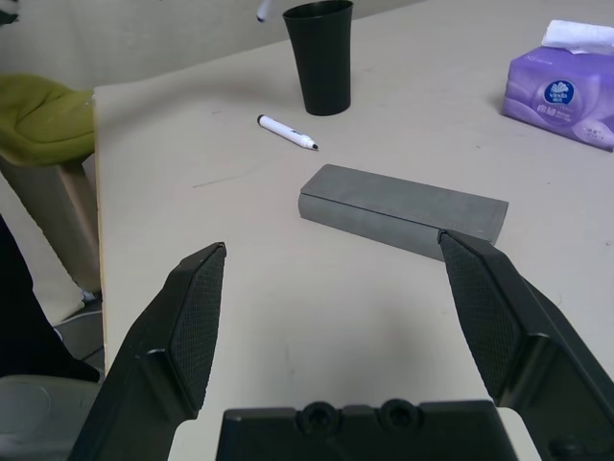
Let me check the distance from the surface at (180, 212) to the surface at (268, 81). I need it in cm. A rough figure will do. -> 34 centimeters
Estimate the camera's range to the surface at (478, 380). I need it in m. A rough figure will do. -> 0.21 meters
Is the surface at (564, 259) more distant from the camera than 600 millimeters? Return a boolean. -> false
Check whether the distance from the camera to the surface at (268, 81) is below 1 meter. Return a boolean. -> true
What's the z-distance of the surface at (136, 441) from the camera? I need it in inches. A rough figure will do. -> 3 inches
